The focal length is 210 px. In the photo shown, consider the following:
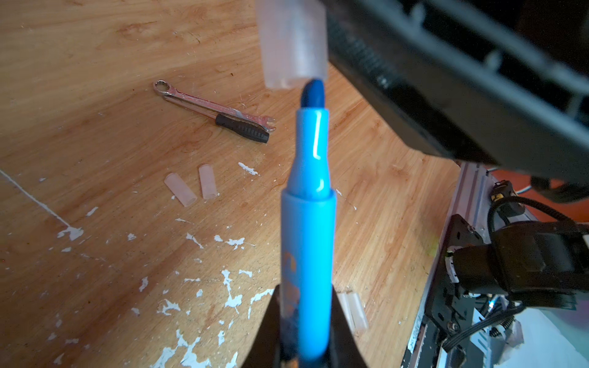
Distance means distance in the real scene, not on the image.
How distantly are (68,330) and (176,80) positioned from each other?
0.275 m

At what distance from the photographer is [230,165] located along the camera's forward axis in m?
0.272

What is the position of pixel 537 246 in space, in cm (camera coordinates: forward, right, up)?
(23.5, 27.1, -7.5)

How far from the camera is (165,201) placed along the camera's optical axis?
22.7 cm

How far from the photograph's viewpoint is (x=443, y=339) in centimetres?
28.5

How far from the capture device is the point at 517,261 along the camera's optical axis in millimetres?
244

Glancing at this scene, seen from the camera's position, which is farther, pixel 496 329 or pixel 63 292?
pixel 496 329

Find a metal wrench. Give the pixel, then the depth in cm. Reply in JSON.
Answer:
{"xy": [210, 106], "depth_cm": 29.3}

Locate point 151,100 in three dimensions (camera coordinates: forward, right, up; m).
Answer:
(0.268, -0.193, 0.093)

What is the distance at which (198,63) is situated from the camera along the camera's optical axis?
0.320m

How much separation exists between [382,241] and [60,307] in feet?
1.148

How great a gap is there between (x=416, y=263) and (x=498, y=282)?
0.306 ft

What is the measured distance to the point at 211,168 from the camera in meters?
0.252

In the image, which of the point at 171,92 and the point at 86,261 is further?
the point at 171,92

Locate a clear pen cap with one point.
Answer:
[291,44]

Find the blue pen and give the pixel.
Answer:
(307, 223)

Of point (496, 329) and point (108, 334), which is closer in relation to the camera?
point (108, 334)

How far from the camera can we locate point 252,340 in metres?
0.205

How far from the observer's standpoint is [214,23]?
0.370m

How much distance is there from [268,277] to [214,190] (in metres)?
0.113
